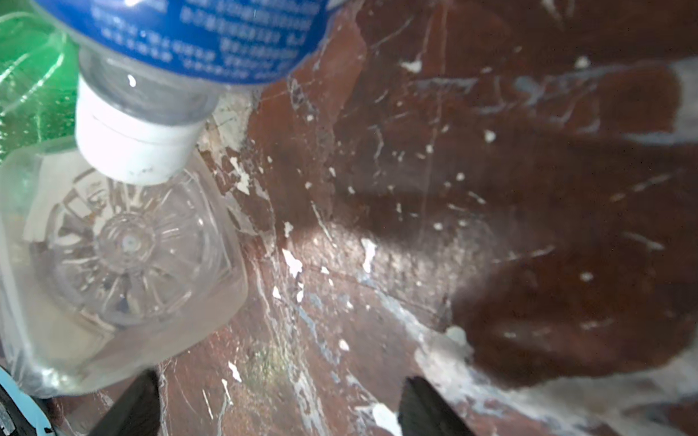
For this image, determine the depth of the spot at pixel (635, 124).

Close to 8.0 cm.

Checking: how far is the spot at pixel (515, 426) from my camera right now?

Depth: 11.5 cm.

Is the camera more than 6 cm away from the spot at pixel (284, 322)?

yes

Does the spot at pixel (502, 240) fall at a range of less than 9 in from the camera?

yes

